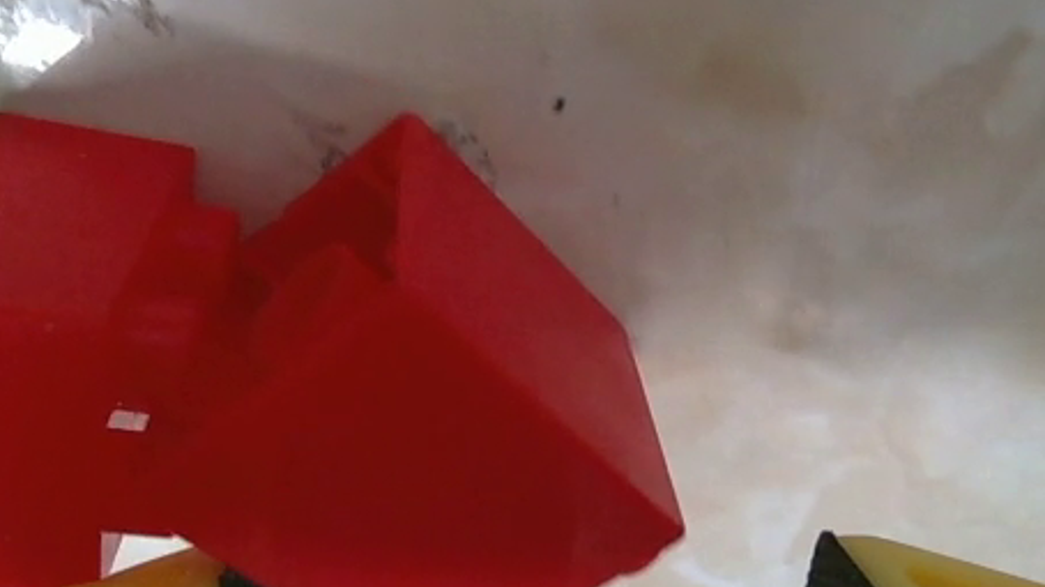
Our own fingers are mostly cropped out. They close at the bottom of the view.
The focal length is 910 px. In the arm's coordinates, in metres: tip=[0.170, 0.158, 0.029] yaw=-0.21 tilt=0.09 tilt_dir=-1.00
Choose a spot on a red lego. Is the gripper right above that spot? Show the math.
Red lego: pixel (380, 415)
Spot straight below the gripper: (545, 582)
Error right in the picture ≈ -0.013 m
Error up in the picture ≈ 0.029 m
Picture right, in the arm's axes = (cos(yaw), sin(yaw)) = (cos(-0.21), sin(-0.21)) = (0.978, -0.208)
Picture up, in the arm's axes = (-sin(yaw), cos(yaw)) = (0.208, 0.978)
Move = error right · picture right + error up · picture up = -0.013 · (0.978, -0.208) + 0.029 · (0.208, 0.978) = (-0.007, 0.031) m
Target = tip + move = (0.170, 0.158) + (-0.007, 0.031) = (0.163, 0.189) m
Length of the move = √((-0.007)² + 0.031²) = 0.032 m
Lined up (within 0.02 m)? 0.032 ≥ 0.02, so no
